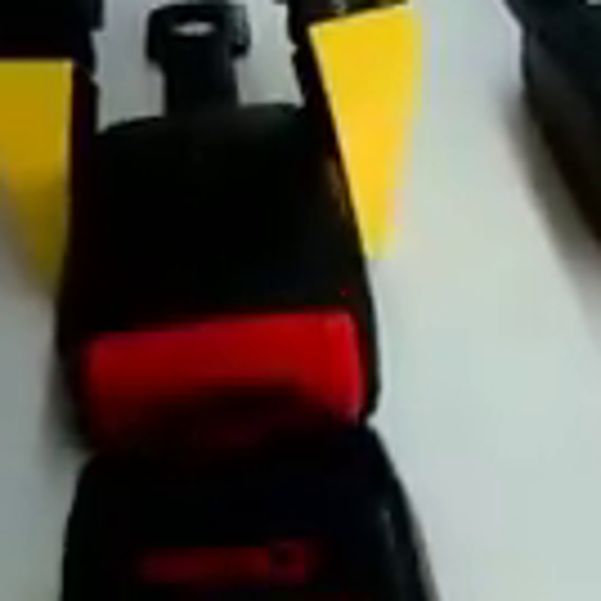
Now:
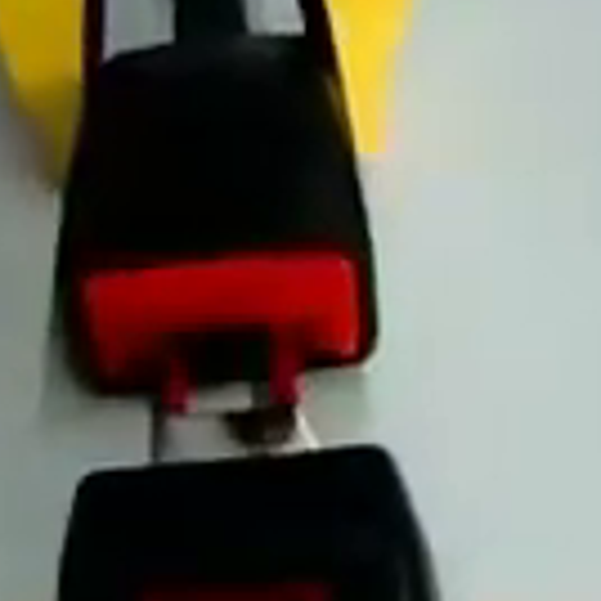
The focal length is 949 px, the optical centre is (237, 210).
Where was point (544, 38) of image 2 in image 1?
out of view
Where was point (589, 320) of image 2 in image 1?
out of view
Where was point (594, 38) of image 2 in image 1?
out of view
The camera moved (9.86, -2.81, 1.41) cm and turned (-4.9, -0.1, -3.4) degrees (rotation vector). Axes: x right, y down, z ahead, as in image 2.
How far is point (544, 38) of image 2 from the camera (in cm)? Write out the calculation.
In image 1: out of view, so can't triangulate
Depth ≈ 22.6 cm
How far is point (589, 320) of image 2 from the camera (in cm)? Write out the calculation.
In image 1: out of view, so can't triangulate
Depth ≈ 16.5 cm
